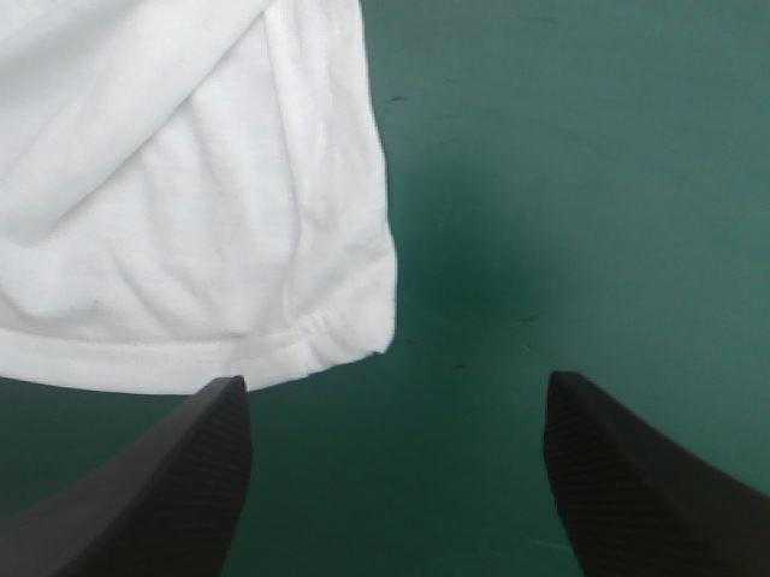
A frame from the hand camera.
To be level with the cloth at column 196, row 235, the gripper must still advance 10.8cm.
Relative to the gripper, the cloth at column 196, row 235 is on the left.
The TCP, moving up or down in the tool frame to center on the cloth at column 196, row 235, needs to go 0.4cm up.
